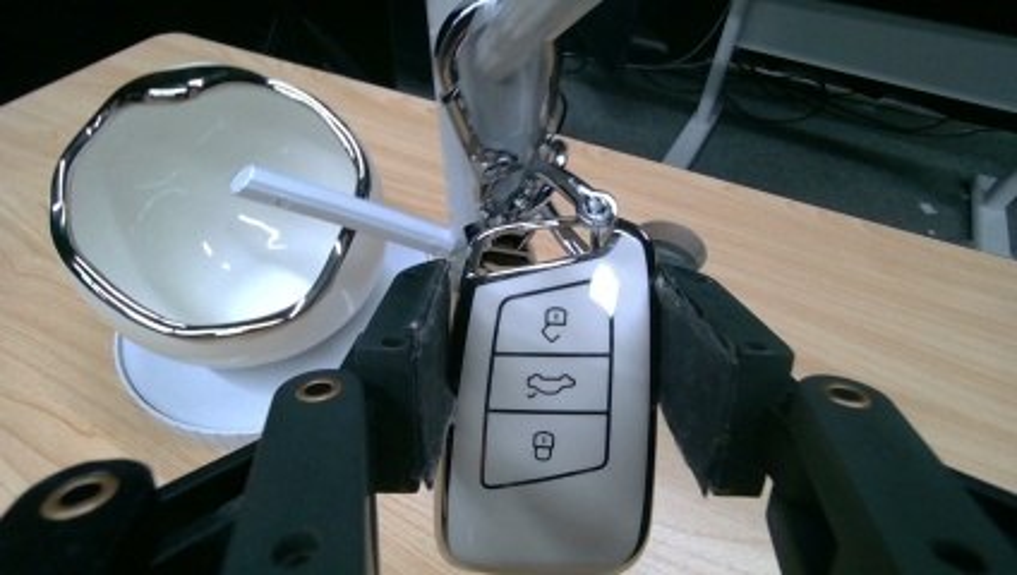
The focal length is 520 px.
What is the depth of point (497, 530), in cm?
7.8
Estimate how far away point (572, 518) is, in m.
0.077
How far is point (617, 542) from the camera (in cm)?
7.8
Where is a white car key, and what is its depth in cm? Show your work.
Location: (545, 477)
Opposite edges: (459, 396), (653, 396)
Size in the image = 653 - 459 = 194 px
Physical size ≈ 3.1 cm
Depth = focal length × physical size / size in the image = 520 × 3.1 / 194 = 8.3 cm
